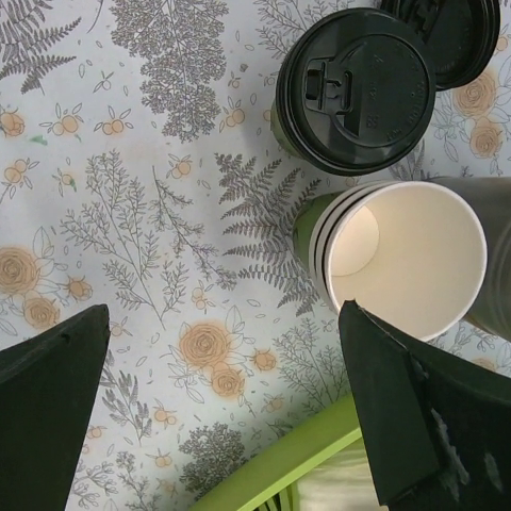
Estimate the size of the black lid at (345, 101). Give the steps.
True size ≈ 8.8 cm
Opposite edges: (293, 145), (420, 40)
Size in pixels = √((420 - 293)² + (145 - 40)²) = 165 px
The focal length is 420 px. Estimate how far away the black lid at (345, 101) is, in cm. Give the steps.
Distance from the camera = focal length × true size / size in pixels = 420 × 8.8 / 165 = 22.4 cm
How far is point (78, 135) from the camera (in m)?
0.328
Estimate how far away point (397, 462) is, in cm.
10.0
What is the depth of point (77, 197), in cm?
33.6
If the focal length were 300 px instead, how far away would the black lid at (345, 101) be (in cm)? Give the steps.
Distance from the camera = focal length × true size / size in pixels = 300 × 8.8 / 165 = 16.0 cm
